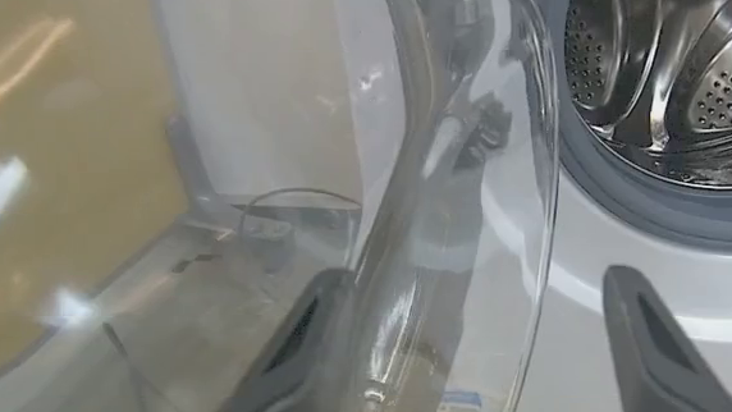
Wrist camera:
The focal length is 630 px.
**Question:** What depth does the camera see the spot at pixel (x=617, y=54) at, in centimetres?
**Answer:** About 79.0 cm.

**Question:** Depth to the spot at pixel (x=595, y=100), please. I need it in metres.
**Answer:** About 0.825 m.

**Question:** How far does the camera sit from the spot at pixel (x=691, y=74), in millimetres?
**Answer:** About 770 mm.

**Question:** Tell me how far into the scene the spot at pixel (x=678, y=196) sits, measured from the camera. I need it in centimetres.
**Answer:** About 48.5 cm.

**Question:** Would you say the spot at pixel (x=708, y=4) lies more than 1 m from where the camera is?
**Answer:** No.

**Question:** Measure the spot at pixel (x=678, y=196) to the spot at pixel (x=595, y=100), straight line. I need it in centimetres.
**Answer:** About 37.1 cm.

